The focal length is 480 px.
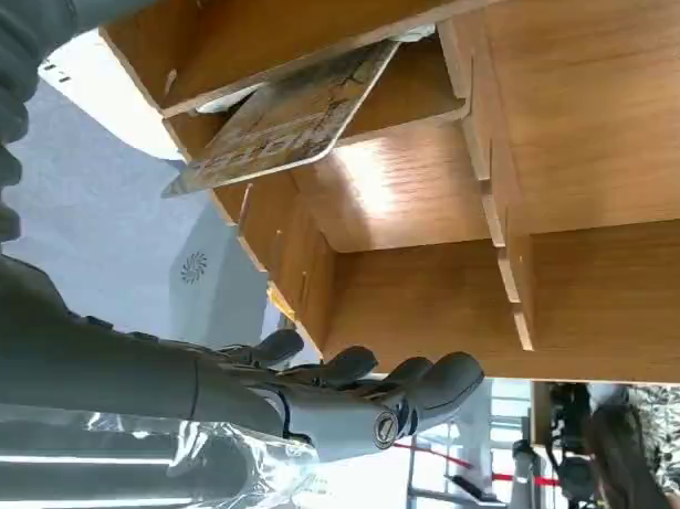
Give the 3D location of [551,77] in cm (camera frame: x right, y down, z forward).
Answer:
(6.9, -5.8, 15.5)

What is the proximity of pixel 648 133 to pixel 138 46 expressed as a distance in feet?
0.559

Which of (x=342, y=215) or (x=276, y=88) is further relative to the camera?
(x=342, y=215)

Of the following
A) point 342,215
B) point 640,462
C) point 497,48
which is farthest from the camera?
point 640,462

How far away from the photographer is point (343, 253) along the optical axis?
0.818 feet

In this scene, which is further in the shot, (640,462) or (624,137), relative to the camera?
(640,462)

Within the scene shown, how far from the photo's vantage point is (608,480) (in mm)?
869

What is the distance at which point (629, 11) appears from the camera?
0.444ft

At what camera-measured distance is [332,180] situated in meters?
0.216

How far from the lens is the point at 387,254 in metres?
0.236

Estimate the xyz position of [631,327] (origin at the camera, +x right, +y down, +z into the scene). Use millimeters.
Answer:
(105, 26, 170)

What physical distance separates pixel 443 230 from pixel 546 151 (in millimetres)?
58

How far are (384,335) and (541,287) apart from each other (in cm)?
7.0

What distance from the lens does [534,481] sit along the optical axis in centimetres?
181.1

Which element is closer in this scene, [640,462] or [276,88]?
[276,88]

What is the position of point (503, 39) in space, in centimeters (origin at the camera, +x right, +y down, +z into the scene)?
(5.2, -6.8, 15.1)

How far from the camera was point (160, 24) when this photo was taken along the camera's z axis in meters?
0.161

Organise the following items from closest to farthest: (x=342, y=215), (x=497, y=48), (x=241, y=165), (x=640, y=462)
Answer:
(x=241, y=165) < (x=497, y=48) < (x=342, y=215) < (x=640, y=462)

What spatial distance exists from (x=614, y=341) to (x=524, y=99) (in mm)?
92

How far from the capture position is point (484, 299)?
0.663 ft

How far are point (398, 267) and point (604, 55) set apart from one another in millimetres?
120

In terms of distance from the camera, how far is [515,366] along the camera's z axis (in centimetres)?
18.4

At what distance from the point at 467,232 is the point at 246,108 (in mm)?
114
